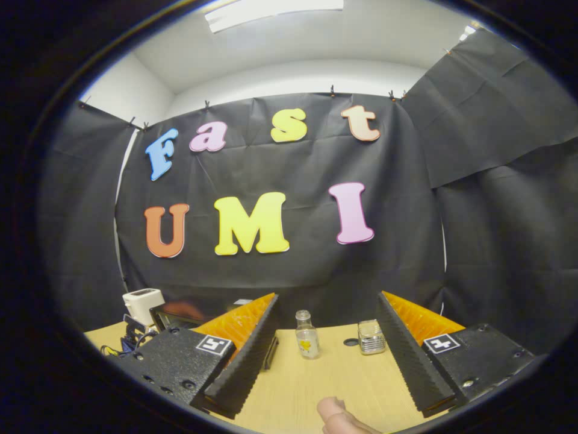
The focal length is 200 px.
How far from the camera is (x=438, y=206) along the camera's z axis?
2.458 ft

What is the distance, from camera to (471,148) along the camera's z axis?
0.467 metres

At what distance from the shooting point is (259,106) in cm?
99.3

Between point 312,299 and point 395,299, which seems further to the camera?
point 312,299

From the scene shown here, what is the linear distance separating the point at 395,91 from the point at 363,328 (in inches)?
64.27

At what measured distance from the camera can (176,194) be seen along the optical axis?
3.046 feet

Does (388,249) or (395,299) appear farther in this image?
(388,249)

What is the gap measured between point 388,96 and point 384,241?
1.120m

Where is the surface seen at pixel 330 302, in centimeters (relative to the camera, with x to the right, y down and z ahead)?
(17.0, 43.3, 77.4)

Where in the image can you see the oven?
(173, 313)

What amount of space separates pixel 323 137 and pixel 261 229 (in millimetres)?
604

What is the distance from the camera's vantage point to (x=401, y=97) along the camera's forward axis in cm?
88.1

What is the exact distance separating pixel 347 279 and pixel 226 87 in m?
1.786

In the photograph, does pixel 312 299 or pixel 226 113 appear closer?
pixel 312 299

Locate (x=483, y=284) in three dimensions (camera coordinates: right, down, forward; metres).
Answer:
(0.756, 0.314, 0.426)

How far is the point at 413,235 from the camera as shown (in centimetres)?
77.2

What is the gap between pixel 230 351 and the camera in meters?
0.068

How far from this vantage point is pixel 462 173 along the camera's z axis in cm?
55.6
